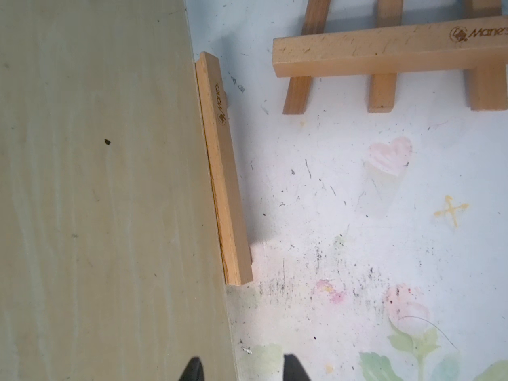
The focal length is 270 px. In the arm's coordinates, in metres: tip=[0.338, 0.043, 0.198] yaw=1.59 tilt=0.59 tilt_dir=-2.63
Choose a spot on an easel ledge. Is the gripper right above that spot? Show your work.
Easel ledge: at (411, 45)
Where the gripper would land: (292, 275)
Offset right in the picture ≈ 0.095 m
Offset up in the picture ≈ 0.177 m
Picture right, in the arm's axes = (cos(yaw), sin(yaw)) = (cos(1.59), sin(1.59)) = (-0.019, 1.000)
Picture up, in the arm's axes = (-sin(yaw), cos(yaw)) = (-1.000, -0.019)
Move = offset right × picture right + offset up × picture up = 0.095 × (-0.019, 1.000) + 0.177 × (-1.000, -0.019) = (-0.179, 0.092) m
Goal = tip + move = (0.338, 0.043) + (-0.179, 0.092) = (0.159, 0.135) m
Length of the move = √((-0.179)² + 0.092²) = 0.201 m
Lined up (within 0.02 m)? 0.201 ≥ 0.02, so no
